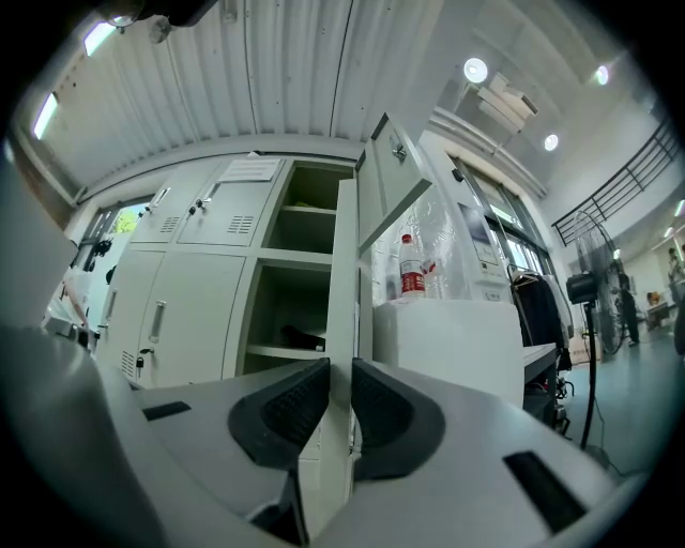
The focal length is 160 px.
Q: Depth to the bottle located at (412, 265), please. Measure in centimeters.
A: About 43.7cm
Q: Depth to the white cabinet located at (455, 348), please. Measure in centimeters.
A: About 31.2cm
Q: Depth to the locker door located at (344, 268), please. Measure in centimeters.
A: About 12.8cm
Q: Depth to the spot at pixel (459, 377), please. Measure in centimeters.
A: About 28.9cm
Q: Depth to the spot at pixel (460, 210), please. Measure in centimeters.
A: About 133.3cm
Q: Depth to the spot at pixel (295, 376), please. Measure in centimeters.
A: About 8.1cm
